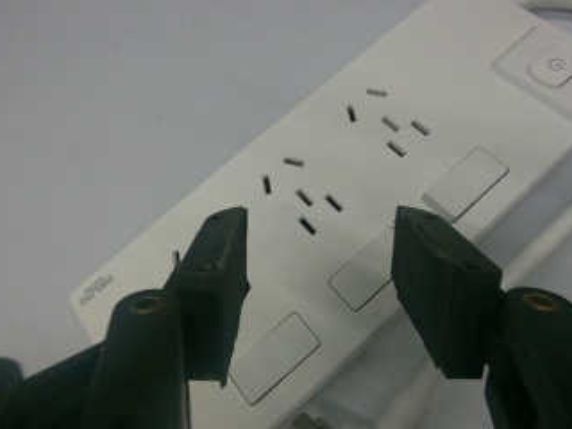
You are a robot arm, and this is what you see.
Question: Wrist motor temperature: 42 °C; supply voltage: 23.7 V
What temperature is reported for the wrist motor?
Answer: 42 °C

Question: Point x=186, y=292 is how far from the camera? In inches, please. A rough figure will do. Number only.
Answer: 3

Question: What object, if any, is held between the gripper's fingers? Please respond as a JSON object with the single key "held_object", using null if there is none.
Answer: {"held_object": null}

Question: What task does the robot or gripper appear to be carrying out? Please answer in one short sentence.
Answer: The gripper appears to be approaching a white power strip, possibly to grasp it or operate it.

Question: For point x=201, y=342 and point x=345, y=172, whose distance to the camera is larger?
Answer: point x=345, y=172

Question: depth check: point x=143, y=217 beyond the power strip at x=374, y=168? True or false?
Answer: true

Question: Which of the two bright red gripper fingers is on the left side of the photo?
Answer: Neither; both fingers are dark, not red.

